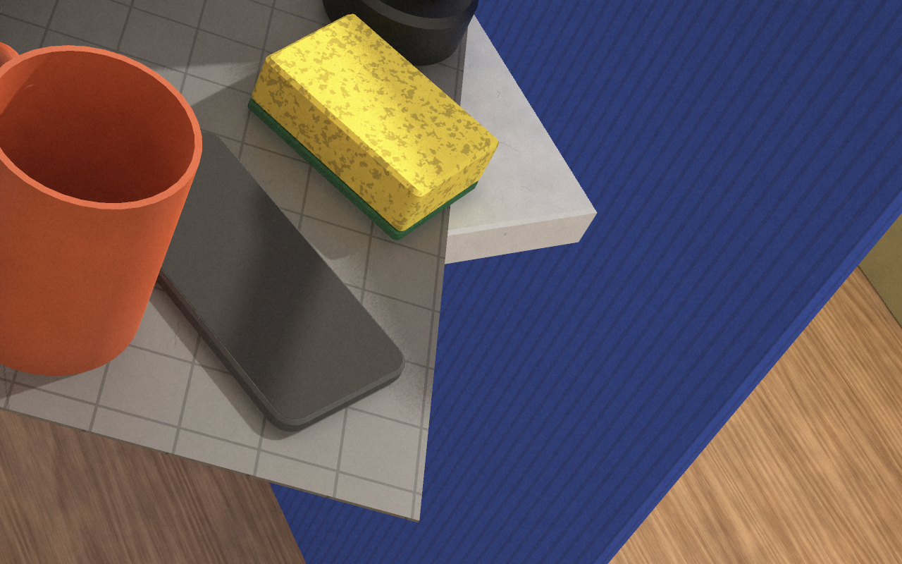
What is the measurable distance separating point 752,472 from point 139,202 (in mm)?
1543

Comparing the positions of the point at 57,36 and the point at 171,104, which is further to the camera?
the point at 57,36

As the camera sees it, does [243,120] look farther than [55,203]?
Yes

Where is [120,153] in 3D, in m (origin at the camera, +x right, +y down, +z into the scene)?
(-0.138, -0.054, 0.706)

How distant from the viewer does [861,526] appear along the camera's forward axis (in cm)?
207.7

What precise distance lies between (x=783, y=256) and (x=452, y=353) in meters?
0.424

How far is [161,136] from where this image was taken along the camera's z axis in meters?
0.686

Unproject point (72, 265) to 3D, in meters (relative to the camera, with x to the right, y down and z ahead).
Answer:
(-0.144, -0.006, 0.642)

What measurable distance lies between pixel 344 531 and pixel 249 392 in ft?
3.204

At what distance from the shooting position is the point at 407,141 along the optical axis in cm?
80.8

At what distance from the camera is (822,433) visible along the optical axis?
2.155 meters

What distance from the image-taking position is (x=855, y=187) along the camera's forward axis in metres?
1.043

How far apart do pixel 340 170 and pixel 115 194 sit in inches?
5.07

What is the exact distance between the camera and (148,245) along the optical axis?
653 millimetres

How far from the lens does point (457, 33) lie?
0.893m

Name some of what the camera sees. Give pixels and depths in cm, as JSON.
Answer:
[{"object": "sponge", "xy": [372, 125], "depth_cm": 80.6}]

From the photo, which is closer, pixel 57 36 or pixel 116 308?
pixel 116 308

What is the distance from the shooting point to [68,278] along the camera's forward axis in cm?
64.8
